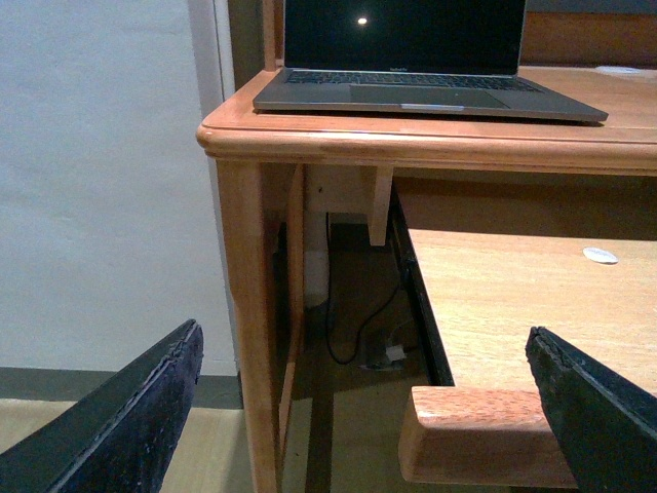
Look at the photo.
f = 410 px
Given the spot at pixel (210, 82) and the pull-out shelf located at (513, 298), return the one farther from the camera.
spot at pixel (210, 82)

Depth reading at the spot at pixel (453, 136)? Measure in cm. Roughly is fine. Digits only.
32

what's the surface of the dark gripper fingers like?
ridged, with lines running across them

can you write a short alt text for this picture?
An open laptop sits on a wooden desk above a pulled-out wooden shelf, with dark gripper fingers at the edges.

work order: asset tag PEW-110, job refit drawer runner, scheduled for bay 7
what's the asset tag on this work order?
PEW-110

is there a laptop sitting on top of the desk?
yes, there is

